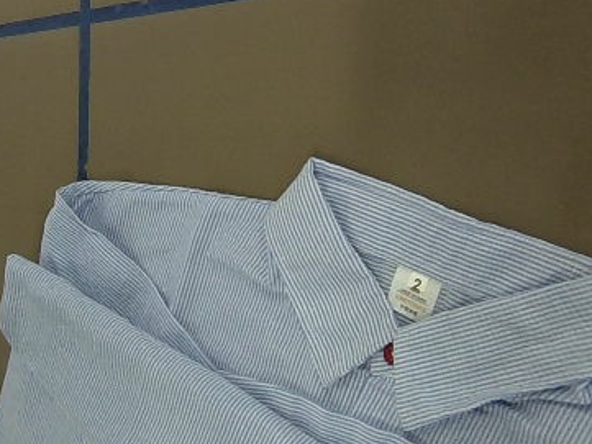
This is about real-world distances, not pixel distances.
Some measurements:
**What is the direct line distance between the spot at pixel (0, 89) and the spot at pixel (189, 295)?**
23.6 centimeters

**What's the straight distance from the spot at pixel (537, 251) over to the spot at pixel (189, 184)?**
21.1 centimeters

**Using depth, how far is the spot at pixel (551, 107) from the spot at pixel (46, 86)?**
34.4 centimeters

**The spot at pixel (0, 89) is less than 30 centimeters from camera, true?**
no

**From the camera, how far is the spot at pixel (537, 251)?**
36.9 centimeters

